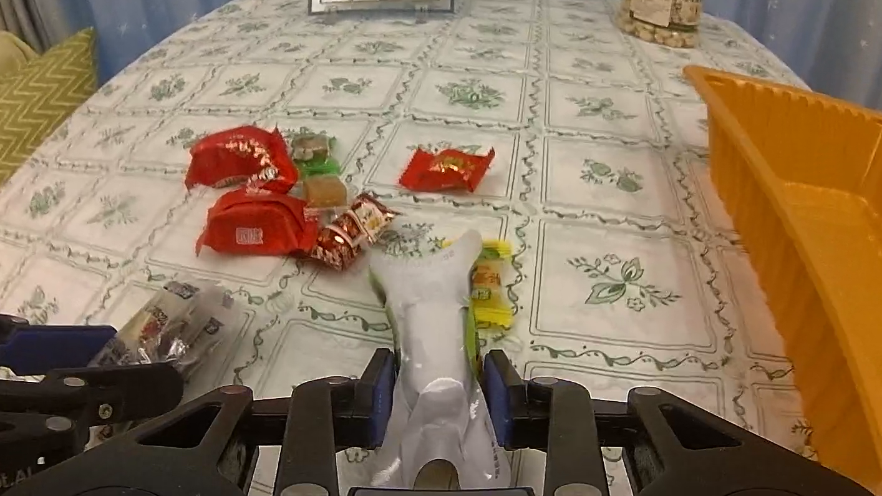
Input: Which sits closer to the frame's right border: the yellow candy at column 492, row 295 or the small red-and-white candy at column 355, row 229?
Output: the yellow candy
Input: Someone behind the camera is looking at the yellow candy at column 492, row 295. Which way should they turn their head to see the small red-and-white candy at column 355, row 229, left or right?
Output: left
